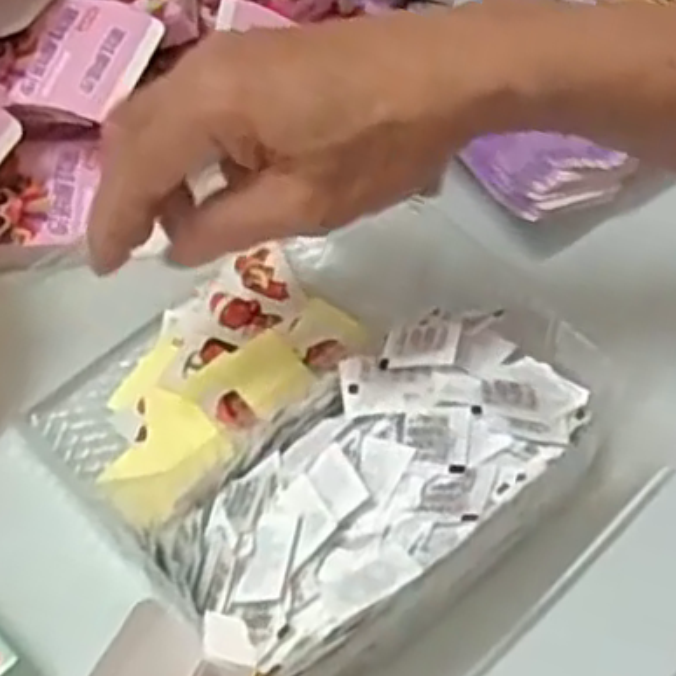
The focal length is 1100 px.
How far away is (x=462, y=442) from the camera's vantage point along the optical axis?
16.13 inches

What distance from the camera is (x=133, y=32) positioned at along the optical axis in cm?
52.3

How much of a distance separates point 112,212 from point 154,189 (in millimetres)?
19

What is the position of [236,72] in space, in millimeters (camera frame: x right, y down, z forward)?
(-32, -84, 340)

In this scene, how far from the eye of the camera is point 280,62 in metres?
0.341

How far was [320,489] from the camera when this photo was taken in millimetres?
398

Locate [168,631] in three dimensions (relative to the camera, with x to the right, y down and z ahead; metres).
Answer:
(-0.047, 0.081, 0.317)

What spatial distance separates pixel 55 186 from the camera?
1.741 feet

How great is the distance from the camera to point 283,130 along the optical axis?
34.0 cm

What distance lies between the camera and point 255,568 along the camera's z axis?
39.0cm

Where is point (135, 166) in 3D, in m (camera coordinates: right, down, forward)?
(-0.066, -0.056, 0.358)

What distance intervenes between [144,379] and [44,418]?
0.145ft

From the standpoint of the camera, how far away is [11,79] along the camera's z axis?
52.4cm

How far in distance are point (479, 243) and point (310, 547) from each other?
0.193 metres

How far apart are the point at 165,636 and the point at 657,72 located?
223 mm

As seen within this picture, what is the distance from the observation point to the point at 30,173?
1.753 ft
